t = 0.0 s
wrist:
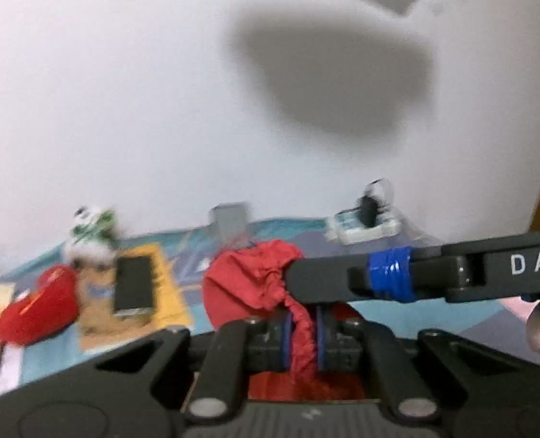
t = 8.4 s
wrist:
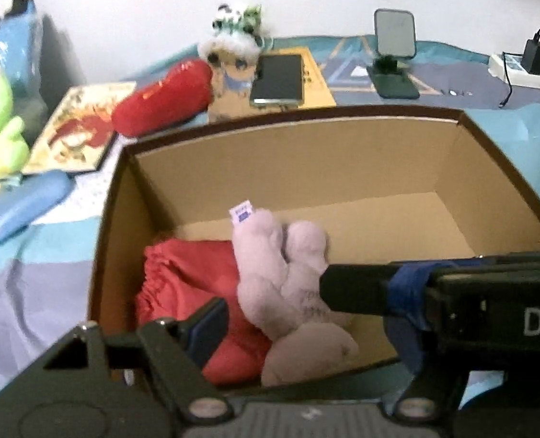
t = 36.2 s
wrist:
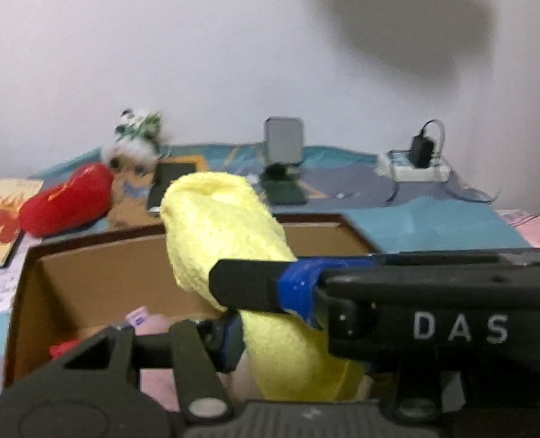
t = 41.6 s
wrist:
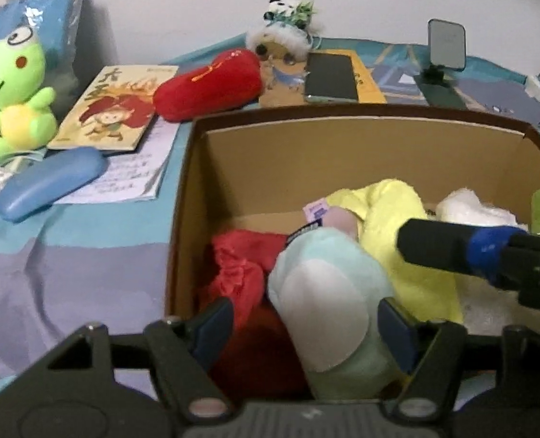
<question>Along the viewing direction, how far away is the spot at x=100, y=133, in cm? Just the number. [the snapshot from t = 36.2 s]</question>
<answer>60.7</answer>
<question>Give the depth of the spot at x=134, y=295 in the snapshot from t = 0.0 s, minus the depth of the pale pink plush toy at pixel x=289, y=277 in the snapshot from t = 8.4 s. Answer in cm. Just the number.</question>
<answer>31.5</answer>
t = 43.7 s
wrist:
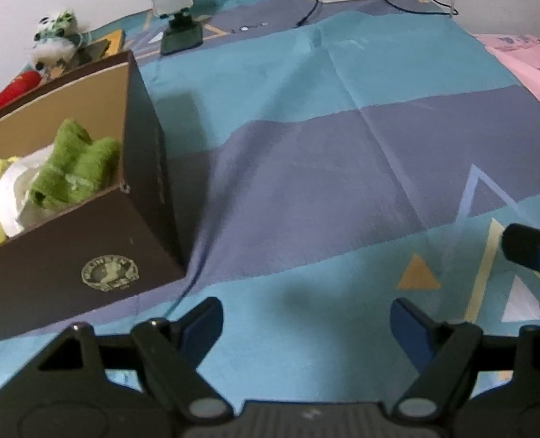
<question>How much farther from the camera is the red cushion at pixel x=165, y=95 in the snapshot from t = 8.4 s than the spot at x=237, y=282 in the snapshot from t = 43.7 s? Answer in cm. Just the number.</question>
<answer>18.9</answer>
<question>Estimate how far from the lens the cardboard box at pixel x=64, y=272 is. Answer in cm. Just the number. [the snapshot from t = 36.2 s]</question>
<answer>28.3</answer>
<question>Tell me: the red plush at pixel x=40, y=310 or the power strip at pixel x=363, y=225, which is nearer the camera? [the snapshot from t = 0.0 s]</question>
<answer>red plush</answer>
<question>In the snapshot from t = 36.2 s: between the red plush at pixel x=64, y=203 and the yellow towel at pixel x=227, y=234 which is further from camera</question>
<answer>red plush</answer>
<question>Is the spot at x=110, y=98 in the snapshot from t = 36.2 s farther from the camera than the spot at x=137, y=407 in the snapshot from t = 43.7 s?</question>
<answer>Yes.</answer>
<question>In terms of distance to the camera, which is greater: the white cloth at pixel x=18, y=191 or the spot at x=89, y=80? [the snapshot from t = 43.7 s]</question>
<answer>spot at x=89, y=80</answer>
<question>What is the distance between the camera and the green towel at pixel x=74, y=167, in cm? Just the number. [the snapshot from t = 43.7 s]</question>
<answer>23.5</answer>
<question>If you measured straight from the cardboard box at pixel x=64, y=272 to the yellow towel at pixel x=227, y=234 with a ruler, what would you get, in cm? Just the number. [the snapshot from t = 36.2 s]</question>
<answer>22.1</answer>
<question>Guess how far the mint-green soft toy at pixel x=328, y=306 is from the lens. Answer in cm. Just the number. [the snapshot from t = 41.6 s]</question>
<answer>17.7</answer>
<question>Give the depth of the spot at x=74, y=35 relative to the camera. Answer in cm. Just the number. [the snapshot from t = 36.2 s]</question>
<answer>49.1</answer>
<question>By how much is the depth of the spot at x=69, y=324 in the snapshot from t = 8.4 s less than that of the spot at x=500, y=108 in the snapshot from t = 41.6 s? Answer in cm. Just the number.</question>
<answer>19.8</answer>
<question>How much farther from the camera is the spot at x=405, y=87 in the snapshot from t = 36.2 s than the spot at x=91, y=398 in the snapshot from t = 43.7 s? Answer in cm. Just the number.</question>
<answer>65.1</answer>
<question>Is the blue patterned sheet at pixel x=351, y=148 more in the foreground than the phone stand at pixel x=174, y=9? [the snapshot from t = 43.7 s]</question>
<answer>Yes.</answer>
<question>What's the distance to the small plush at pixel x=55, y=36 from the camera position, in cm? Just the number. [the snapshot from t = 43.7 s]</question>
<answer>52.0</answer>
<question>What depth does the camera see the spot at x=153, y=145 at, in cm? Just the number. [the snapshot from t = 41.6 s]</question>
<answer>43.0</answer>
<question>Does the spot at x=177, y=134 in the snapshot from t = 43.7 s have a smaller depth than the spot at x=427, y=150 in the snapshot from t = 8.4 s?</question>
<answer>No.</answer>
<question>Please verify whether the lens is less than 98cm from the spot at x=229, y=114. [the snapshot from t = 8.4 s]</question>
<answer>Yes.</answer>
